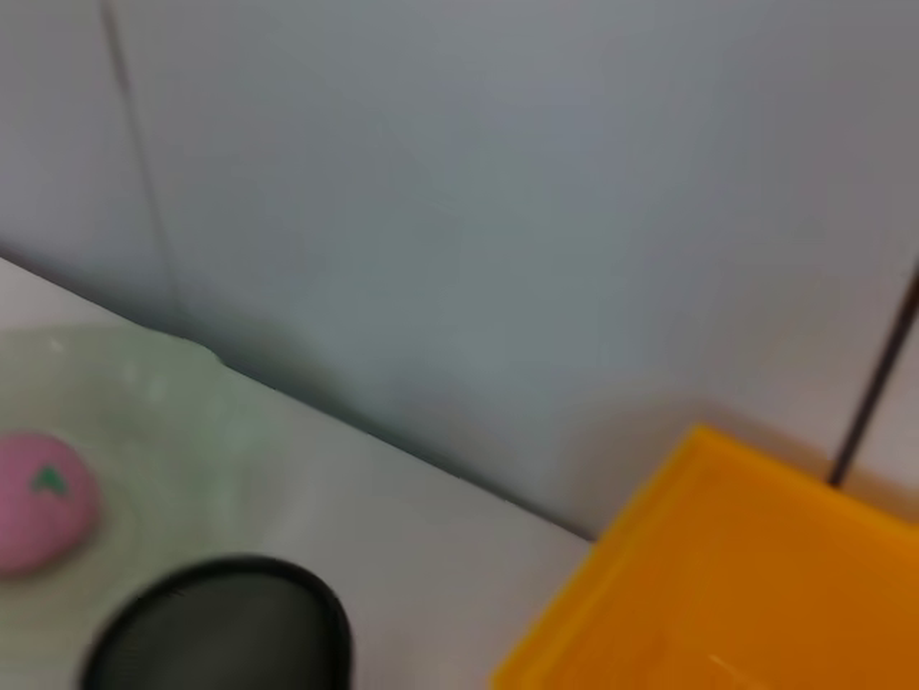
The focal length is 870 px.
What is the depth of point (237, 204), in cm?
46.3
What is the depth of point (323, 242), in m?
0.440
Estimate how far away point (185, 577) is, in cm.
29.4
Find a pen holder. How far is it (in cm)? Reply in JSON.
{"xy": [223, 626], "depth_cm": 29.2}
